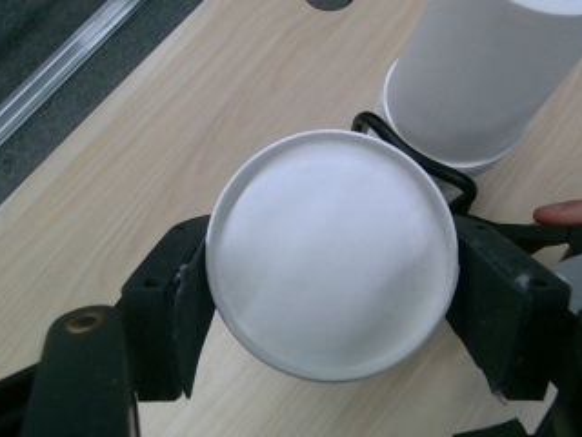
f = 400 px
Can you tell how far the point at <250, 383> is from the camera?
I'd estimate 0.277 m.
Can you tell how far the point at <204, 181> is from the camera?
I'd estimate 0.318 m.
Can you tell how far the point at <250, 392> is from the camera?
I'd estimate 0.275 m.
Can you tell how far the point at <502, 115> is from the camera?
I'd estimate 0.163 m.
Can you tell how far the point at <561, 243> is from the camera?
I'd estimate 0.183 m.
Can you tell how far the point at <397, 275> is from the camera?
I'd estimate 0.088 m.
